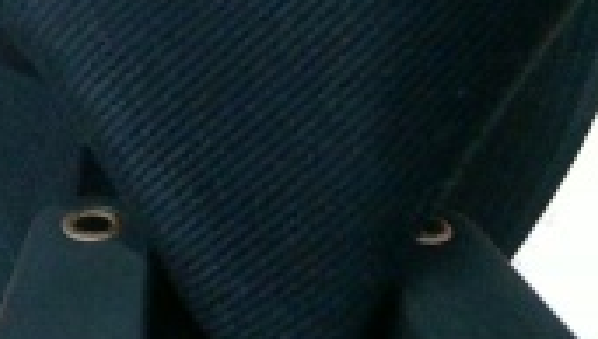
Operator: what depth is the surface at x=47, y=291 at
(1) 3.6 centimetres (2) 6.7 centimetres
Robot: (2) 6.7 centimetres
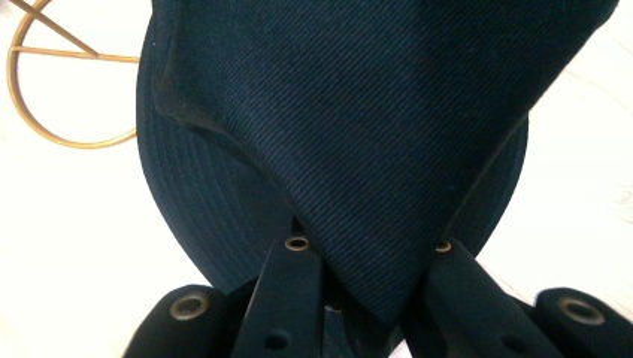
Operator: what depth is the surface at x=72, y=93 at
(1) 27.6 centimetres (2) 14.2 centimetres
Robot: (1) 27.6 centimetres
